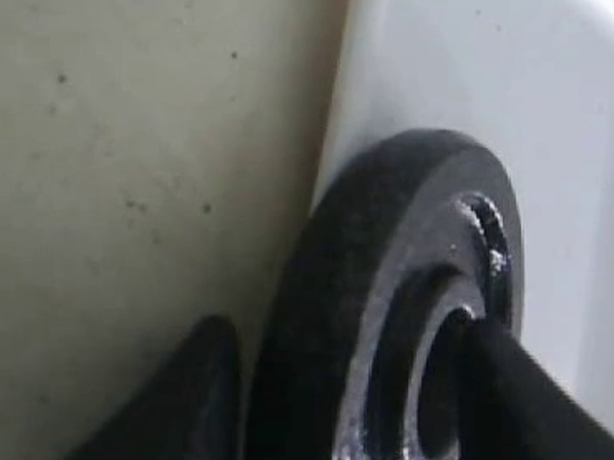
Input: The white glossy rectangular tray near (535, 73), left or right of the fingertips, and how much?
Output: 4.9 centimetres to the right.
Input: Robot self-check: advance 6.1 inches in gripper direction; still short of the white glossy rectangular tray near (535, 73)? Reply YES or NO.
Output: NO.
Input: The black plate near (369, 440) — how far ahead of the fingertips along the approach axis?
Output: 0.6 centimetres.
